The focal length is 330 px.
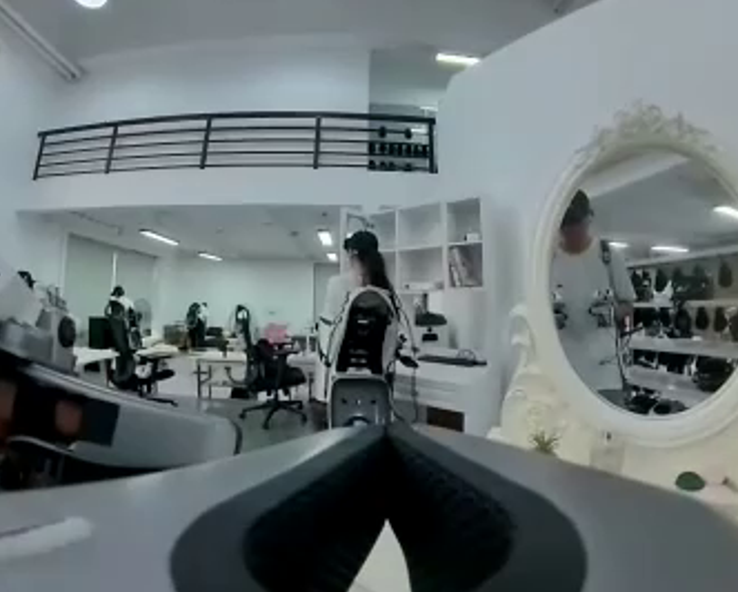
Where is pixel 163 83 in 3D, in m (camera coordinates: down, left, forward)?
(-2.914, 2.946, 3.778)

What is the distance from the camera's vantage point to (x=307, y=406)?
345.2 cm

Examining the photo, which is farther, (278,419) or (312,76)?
(312,76)

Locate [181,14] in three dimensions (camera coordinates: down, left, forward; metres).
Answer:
(-3.839, 2.692, 3.412)

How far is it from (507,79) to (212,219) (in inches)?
152.11

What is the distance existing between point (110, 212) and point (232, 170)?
190.7 cm

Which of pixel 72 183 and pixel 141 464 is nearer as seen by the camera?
pixel 141 464

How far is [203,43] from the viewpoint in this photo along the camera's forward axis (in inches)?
152.01

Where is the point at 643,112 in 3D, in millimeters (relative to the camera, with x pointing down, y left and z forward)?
(-360, -558, 499)

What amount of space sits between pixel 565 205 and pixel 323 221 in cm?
389.7

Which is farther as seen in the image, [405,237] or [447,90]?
[447,90]

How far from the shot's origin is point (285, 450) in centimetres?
9.0

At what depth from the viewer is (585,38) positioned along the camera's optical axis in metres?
1.163

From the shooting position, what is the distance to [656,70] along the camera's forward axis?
814 mm

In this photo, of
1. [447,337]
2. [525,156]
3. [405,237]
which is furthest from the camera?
[447,337]

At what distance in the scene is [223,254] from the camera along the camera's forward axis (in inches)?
202.15

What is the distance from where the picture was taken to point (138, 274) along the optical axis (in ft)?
15.956

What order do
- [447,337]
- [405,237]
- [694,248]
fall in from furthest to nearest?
[447,337] > [405,237] > [694,248]

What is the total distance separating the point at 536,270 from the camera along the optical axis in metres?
0.681

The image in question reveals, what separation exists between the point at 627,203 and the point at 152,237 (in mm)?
5873

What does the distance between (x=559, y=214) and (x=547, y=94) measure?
1452 mm

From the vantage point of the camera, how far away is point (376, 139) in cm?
404.0

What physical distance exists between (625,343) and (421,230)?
1.895m
